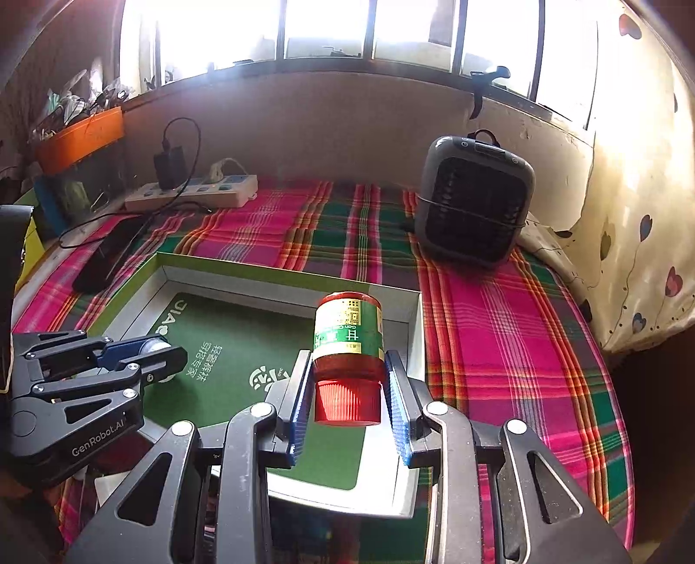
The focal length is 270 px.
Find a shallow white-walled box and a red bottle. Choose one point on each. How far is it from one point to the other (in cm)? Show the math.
Shallow white-walled box: at (160, 296), depth ≈ 21.2 cm
Red bottle: at (348, 332), depth ≈ 10.6 cm
Gap in the image plane ≈ 17.9 cm
Depth gap = 21.2 - 10.6 = 10.6 cm
Total distance = √(gap in the image plane² + depth gap²) = √(17.9² + 10.6²) = 20.8 cm
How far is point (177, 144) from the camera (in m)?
0.388
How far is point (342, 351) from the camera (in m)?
0.101
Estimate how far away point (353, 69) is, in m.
0.302
